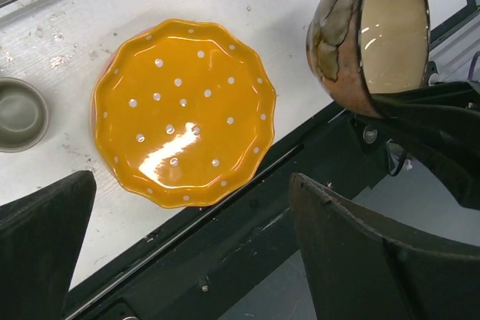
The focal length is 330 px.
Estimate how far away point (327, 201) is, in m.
0.105
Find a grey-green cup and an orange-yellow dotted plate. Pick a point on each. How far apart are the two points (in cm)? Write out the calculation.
Grey-green cup: pixel (8, 114), depth ≈ 32.7 cm
Orange-yellow dotted plate: pixel (184, 97), depth ≈ 35.1 cm
Offset in the image plane ≈ 17.6 cm
Depth offset = 35.1 - 32.7 = 2.4 cm
Distance = √(offset in the image plane² + depth offset²) = √(17.6² + 2.4²) = 17.8 cm
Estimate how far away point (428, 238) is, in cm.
7.5
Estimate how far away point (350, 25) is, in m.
0.224
